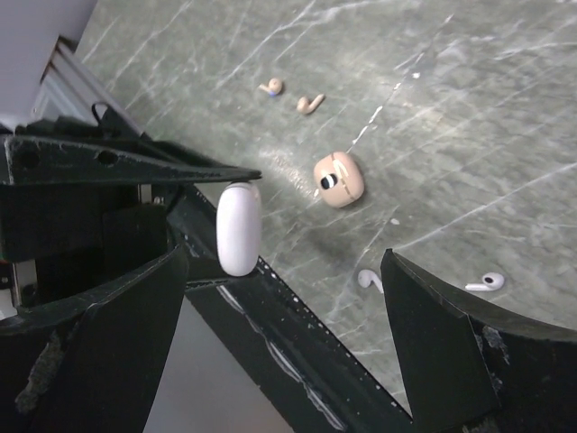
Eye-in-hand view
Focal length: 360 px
Q: How wide should I open the fingers to get around the beige case at column 339, row 182?
A: It's about 4.3cm across.
Q: In this picture, how far from the camera is the white stemmed plastic earbud at column 365, row 277?
A: Its depth is about 35.5cm.
